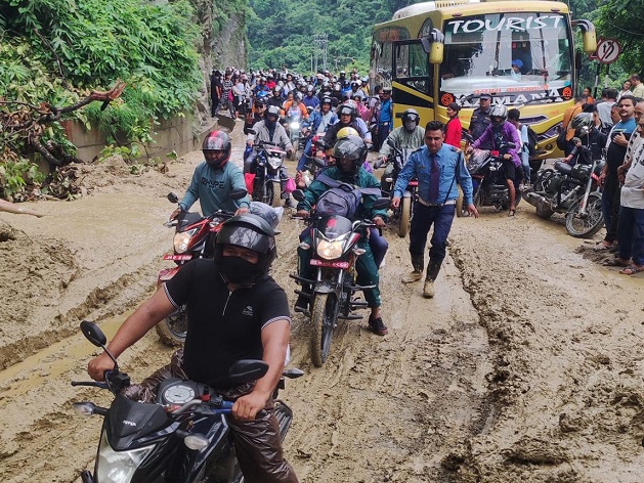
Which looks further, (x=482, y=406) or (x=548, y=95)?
(x=548, y=95)

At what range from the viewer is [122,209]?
31.5ft

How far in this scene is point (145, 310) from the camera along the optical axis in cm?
327

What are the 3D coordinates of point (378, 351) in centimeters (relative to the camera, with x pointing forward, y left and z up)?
(641, -51, -100)

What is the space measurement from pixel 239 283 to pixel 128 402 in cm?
79

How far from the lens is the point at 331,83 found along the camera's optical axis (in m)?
26.8

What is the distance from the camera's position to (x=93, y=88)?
12.6 m

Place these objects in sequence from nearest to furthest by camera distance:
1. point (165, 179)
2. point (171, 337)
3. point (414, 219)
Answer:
point (171, 337)
point (414, 219)
point (165, 179)

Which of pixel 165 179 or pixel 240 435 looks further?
pixel 165 179

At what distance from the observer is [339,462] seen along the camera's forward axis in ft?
14.7

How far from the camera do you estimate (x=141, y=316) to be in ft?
10.7

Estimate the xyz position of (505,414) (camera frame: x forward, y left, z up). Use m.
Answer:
(4.85, -1.25, -1.19)

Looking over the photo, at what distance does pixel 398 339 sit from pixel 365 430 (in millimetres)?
1894

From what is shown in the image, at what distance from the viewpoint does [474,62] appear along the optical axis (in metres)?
14.4

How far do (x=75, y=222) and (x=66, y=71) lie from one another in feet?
16.6

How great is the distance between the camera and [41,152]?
34.0 feet

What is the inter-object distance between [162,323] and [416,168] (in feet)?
11.2

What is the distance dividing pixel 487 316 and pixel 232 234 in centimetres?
455

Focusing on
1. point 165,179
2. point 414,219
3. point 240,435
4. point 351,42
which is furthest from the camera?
point 351,42

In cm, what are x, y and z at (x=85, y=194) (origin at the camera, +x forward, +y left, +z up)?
(1031, 355, 70)

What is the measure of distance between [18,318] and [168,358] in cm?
132

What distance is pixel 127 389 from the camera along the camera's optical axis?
10.0ft

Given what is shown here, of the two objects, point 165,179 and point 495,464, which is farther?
point 165,179
